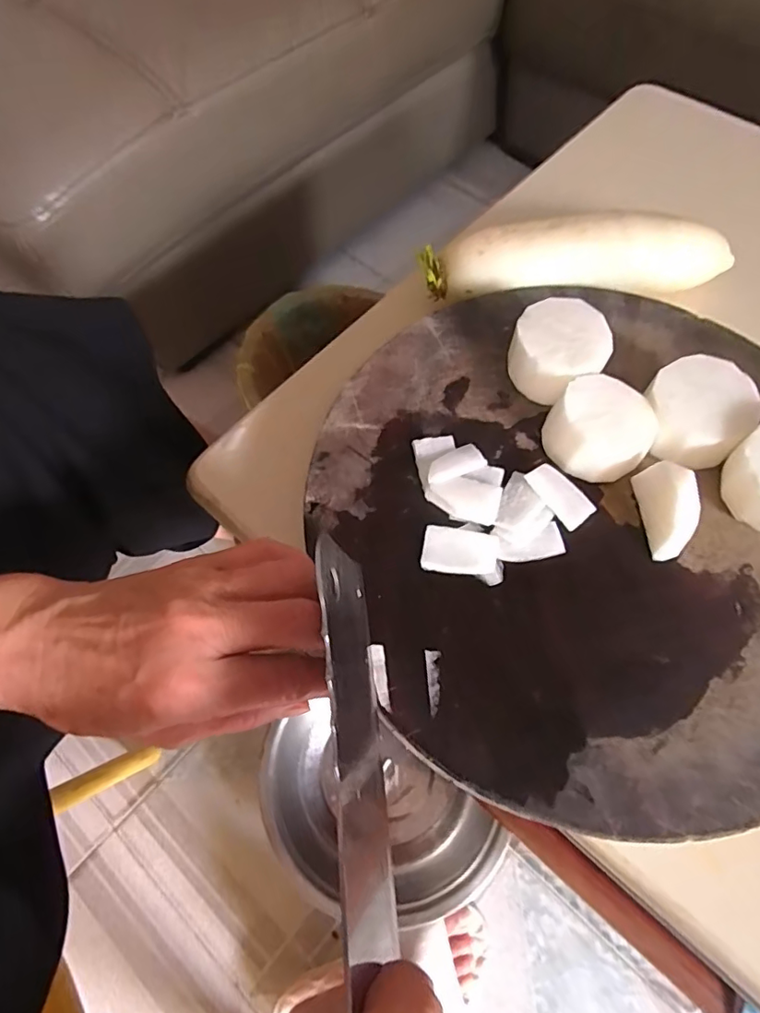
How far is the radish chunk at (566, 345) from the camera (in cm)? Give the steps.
Edges: (550, 297), (550, 406)
Physical size ≈ 6.3 cm
Size in the image = 406 - 297 = 109 px
Focal length ≈ 540 px
Depth = focal length × physical size / size in the image = 540 × 6.3 / 109 = 31.2 cm
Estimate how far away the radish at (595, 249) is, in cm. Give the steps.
Edges: (424, 263), (733, 261)
Physical size ≈ 20.9 cm
Size in the image = √((733 - 424)² + (263 - 261)²) = 309 px
Depth = focal length × physical size / size in the image = 540 × 20.9 / 309 = 36.5 cm
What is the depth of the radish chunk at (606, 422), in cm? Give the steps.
Edges: (630, 386), (569, 475)
Physical size ≈ 5.7 cm
Size in the image = √((630 - 569)² + (475 - 386)²) = 108 px
Depth = focal length × physical size / size in the image = 540 × 5.7 / 108 = 28.5 cm
